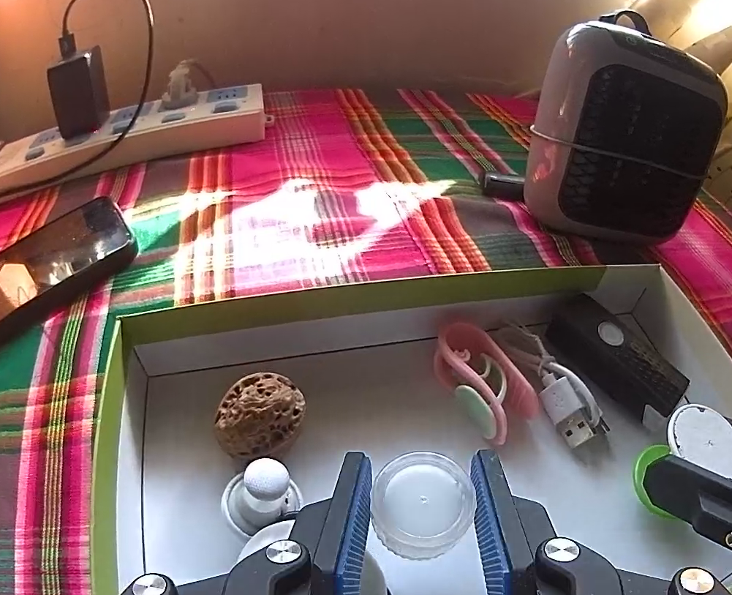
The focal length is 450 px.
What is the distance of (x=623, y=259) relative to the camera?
24.7 cm

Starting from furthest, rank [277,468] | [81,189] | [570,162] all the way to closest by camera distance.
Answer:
[81,189]
[570,162]
[277,468]

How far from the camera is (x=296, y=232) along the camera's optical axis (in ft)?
0.784

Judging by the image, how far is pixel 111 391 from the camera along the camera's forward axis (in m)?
0.128

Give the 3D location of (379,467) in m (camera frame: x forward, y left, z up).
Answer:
(0.146, -0.004, -0.058)

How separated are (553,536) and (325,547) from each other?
0.047 metres

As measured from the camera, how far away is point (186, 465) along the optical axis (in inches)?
5.56

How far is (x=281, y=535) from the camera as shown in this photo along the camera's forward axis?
10.7 cm

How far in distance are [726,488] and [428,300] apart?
0.124 m

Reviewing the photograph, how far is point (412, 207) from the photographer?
26.2cm

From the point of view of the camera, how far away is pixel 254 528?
11.6 cm

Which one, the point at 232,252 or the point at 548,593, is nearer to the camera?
the point at 548,593

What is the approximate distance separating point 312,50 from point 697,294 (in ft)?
1.355

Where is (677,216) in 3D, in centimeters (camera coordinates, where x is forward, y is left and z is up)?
(22.9, -19.0, 5.7)

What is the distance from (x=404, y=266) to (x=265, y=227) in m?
0.079

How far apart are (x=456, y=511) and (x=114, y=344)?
120 mm

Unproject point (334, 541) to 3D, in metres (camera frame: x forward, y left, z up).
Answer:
(0.078, 0.007, -0.046)

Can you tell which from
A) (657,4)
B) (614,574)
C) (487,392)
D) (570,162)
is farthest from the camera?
(657,4)

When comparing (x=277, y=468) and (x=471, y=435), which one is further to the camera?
(x=471, y=435)

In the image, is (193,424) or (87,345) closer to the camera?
(193,424)

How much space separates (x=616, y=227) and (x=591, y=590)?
234 mm

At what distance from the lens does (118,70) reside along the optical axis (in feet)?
1.242

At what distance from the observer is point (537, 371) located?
0.168 m
